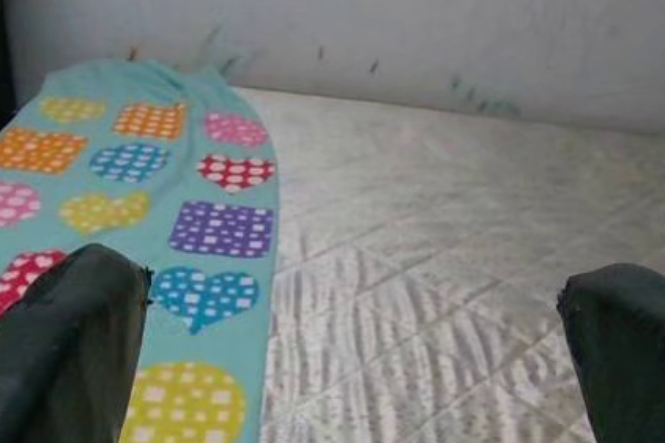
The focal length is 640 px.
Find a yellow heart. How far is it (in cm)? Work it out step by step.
Position in the image: (92, 213)
Edge pixels: (60, 215), (147, 212)
Apparent size = √((147 − 60)² + (215 − 212)²) = 87 px
Actual size ≈ 11.3 cm
Depth = focal length × actual size / apparent size = 640 × 11.3 / 87 = 83.1 cm
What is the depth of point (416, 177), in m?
1.08
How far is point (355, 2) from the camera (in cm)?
130.5
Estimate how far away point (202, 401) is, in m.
0.61
